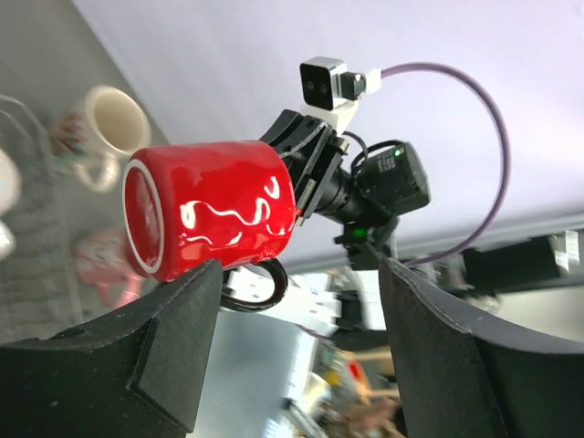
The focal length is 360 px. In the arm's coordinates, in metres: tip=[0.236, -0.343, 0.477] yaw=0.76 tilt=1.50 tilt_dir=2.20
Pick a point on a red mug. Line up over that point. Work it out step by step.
Red mug: pixel (203, 201)
Where the gripper would land: left of the image
Offset right in the image ≈ -0.005 m (measured parallel to the ground, though from here the point appears right of the landing spot)
Offset up in the image ≈ 0.050 m
Image right, in the arm's axes = (cos(yaw), sin(yaw)) = (cos(0.76), sin(0.76)) = (0.725, 0.689)
Image up, in the arm's axes = (-sin(yaw), cos(yaw)) = (-0.689, 0.725)
Move = offset right × image right + offset up × image up = -0.005 × (0.725, 0.689) + 0.050 × (-0.689, 0.725) = (-0.038, 0.033) m
New position = tip + move = (0.236, -0.343) + (-0.038, 0.033) = (0.198, -0.310) m
Length of the move = √((-0.038)² + 0.033²) = 0.050 m
Already lined up (within 0.02 m)? 0.050 ≥ 0.02, so no
